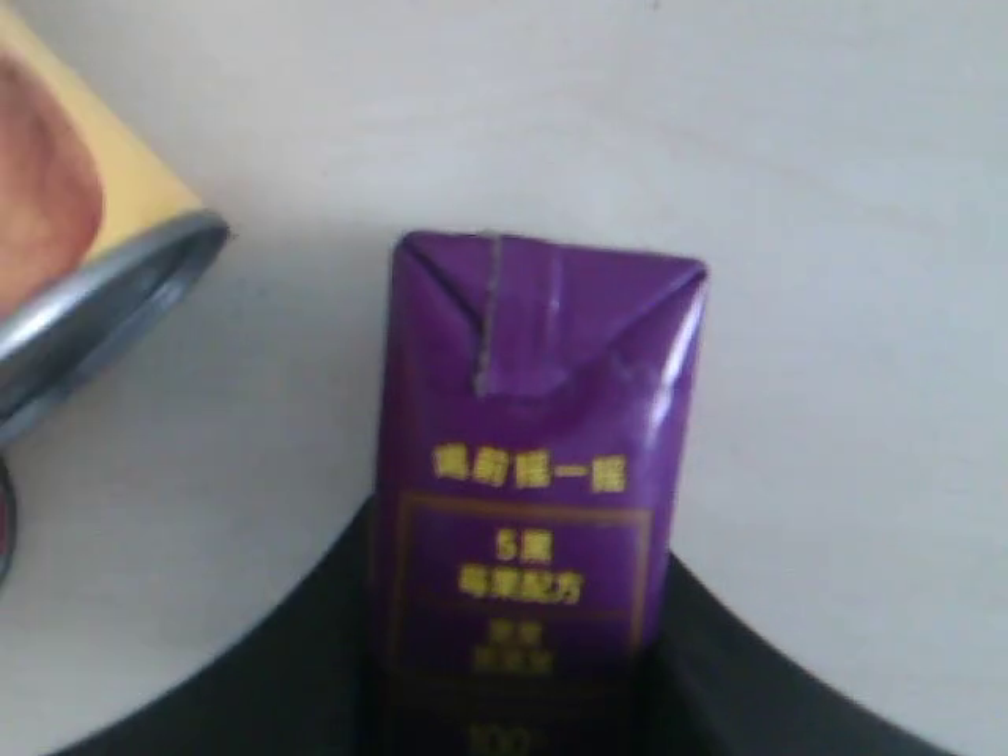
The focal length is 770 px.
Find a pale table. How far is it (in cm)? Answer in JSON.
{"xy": [819, 189], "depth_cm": 11.8}
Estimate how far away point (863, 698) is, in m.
0.127
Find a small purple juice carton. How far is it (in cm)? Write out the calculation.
Pixel: (536, 408)
Edges: (375, 490), (672, 513)
Apparent size = √((672 - 375)² + (513 - 490)²) = 298 px
True size ≈ 2.8 cm
Distance from the camera = focal length · true size / apparent size = 770 · 2.8 / 298 = 7.2 cm
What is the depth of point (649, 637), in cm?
7.6
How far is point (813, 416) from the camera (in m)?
0.123
